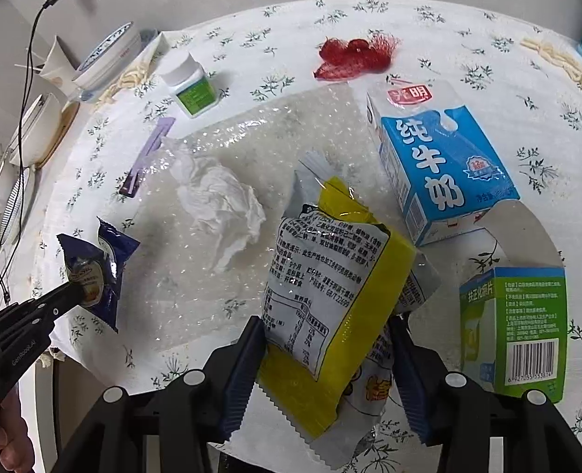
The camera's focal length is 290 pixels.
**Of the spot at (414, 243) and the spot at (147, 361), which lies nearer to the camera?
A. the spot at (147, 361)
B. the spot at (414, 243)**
B

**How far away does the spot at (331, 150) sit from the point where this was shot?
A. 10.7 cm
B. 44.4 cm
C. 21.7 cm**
C

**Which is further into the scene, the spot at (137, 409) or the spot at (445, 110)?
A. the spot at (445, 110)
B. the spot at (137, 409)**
A

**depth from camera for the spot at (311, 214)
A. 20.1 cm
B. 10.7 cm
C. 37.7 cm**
B

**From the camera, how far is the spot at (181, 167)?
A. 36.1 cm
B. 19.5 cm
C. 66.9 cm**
B

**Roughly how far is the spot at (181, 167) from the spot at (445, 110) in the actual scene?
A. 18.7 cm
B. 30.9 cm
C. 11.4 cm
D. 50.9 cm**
A

